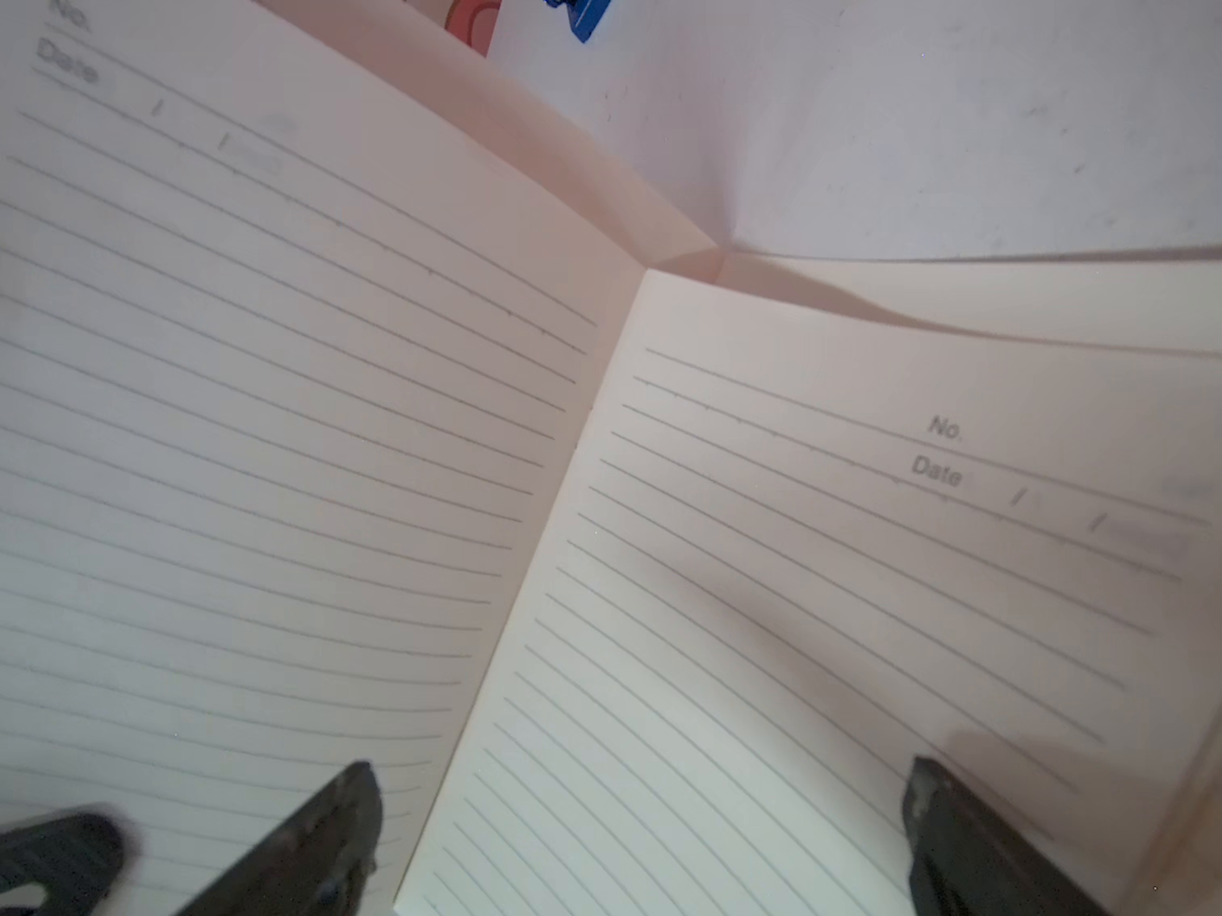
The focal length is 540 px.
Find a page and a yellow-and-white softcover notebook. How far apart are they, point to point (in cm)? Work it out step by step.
Page: pixel (260, 328), depth ≈ 12.6 cm
Yellow-and-white softcover notebook: pixel (357, 475), depth ≈ 14.3 cm
Difference across the image ≈ 3.5 cm
Depth difference = 14.3 − 12.6 = 1.7 cm
Straight-line distance = √(difference across the image² + depth difference²) = √(3.5² + 1.7²) = 3.9 cm
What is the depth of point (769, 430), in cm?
13.9
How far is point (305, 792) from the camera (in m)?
0.158
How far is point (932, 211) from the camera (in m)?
0.124
